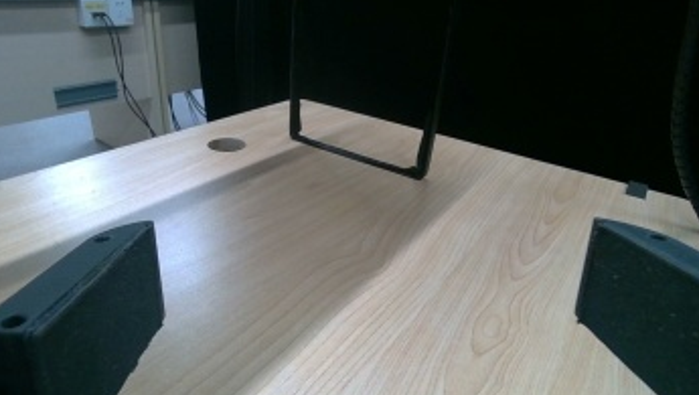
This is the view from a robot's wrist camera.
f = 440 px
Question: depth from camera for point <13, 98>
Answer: Roughly 131.3 cm

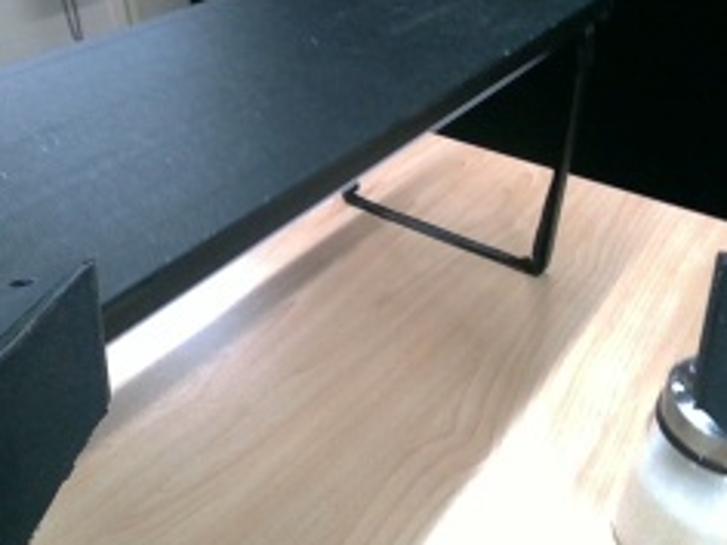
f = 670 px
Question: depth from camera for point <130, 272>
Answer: Roughly 20.6 cm

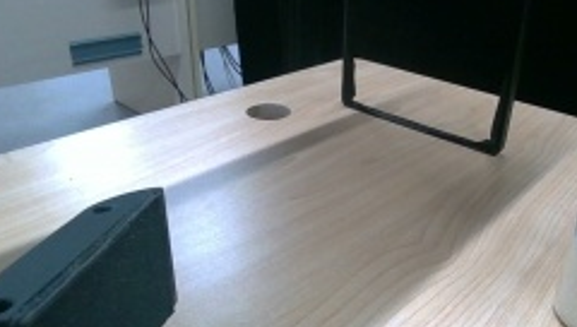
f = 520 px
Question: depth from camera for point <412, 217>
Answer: Roughly 42.8 cm

